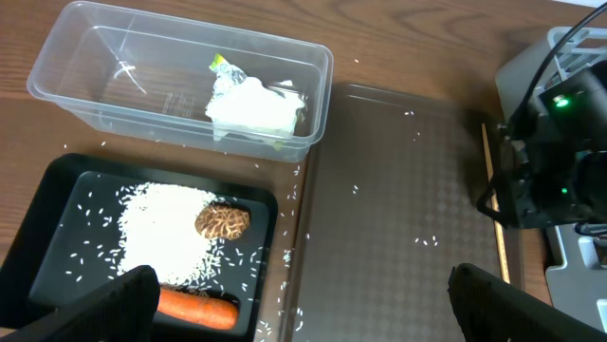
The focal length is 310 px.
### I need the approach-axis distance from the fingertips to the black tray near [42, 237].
20.9 cm

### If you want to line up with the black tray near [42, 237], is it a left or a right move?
Left

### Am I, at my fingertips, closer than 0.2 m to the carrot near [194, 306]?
No

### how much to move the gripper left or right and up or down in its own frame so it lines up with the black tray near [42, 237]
30.3 cm to the left, 15.0 cm down

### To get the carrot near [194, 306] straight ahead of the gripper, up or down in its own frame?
Down

